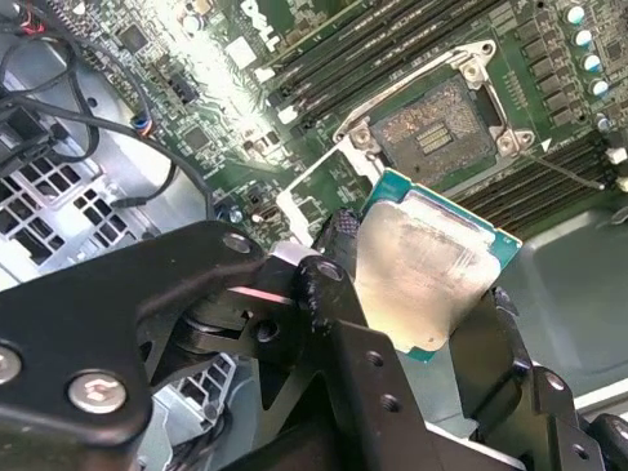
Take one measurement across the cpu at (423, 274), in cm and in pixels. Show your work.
Actual size ~ 3.8 cm
Opposite edges: (356, 235), (473, 303)
Size in the image = sqrt((473 - 356)**2 + (303 - 235)**2) = 135 px
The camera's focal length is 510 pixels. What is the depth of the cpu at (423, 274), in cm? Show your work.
Depth = focal length * actual size / size in the image = 510 * 3.8 / 135 = 14.4 cm
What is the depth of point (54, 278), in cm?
7.3
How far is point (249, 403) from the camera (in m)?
0.385
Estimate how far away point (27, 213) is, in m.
0.278
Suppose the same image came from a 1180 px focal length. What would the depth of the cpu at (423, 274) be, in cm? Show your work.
Depth = focal length * actual size / size in the image = 1180 * 3.8 / 135 = 33.2 cm
